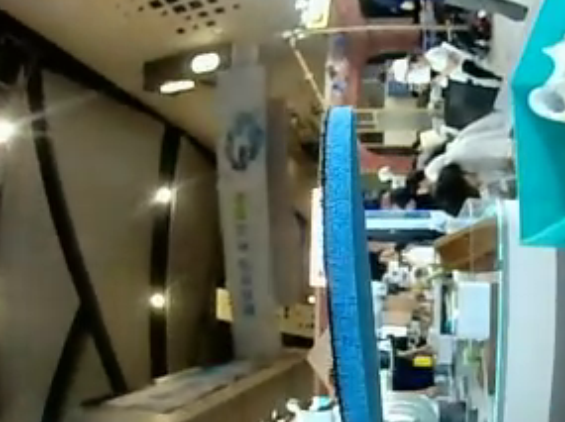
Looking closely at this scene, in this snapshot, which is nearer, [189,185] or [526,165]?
[526,165]

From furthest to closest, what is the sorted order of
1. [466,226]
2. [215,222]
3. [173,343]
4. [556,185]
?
[215,222]
[173,343]
[466,226]
[556,185]

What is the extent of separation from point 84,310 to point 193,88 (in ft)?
12.88

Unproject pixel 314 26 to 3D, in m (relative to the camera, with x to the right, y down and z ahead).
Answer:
(0.331, -2.791, 5.860)

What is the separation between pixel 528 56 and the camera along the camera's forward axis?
1.734 ft

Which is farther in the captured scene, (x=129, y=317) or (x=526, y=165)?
(x=129, y=317)

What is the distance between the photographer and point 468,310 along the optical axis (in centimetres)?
128.5

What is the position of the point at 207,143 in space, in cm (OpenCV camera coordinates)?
(-139.5, -125.7, 753.3)

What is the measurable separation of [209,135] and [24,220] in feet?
11.99

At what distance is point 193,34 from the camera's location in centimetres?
648.8

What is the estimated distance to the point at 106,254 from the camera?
5.67m

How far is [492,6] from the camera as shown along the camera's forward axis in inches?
115.96

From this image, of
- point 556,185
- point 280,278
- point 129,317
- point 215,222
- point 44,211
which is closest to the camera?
point 556,185

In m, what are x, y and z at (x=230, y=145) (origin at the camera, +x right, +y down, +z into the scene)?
(-0.882, -1.109, 6.948)

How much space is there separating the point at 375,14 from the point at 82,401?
22.470 feet

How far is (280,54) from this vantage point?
21.626ft

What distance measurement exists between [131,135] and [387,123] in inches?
160.12

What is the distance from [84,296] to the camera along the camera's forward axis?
16.952 feet

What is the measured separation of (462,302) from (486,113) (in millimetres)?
1345

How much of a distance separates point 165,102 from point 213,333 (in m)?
4.27

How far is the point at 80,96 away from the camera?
570.1 centimetres

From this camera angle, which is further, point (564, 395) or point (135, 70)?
point (135, 70)

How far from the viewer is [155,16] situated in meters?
6.16
